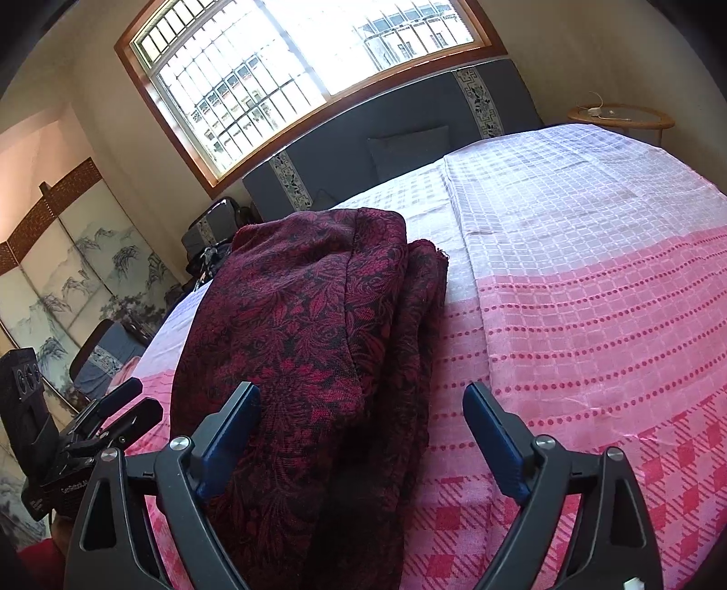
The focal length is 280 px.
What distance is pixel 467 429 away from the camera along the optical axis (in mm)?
128

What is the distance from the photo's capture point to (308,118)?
1217 mm

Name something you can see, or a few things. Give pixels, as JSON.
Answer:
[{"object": "painted folding screen", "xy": [68, 282]}]

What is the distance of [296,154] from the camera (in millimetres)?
1232

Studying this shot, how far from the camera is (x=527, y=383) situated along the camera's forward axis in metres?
0.122

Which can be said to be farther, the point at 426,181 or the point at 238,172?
the point at 238,172

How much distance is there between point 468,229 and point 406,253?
0.117 m

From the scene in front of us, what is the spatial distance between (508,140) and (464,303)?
0.427 m

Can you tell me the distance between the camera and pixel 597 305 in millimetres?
130

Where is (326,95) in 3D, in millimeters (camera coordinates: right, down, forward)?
(-208, -1202, 1238)

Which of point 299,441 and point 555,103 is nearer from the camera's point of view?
point 299,441

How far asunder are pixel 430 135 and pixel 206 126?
152.2 centimetres

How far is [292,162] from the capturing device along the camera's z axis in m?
1.258

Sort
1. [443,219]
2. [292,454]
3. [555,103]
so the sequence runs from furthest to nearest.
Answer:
[555,103], [443,219], [292,454]

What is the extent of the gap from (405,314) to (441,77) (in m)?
1.299

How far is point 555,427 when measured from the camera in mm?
101

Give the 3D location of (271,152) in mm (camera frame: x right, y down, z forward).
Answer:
(-528, -890, 1358)

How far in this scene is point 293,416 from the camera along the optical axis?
0.314ft
